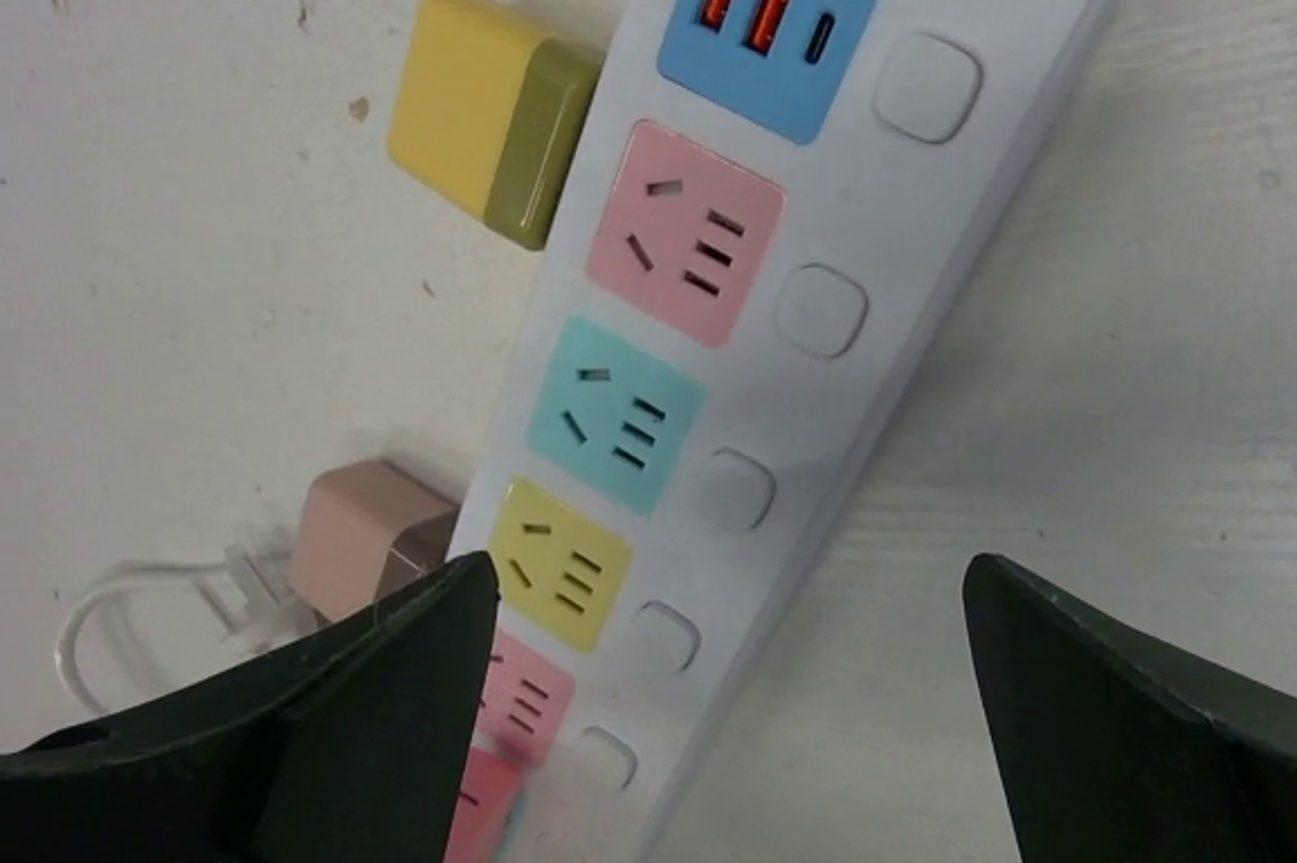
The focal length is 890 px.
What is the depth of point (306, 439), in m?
0.27
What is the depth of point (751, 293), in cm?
16.9
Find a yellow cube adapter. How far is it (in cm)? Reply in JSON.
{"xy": [497, 91], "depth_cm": 17.6}
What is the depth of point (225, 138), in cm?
24.1
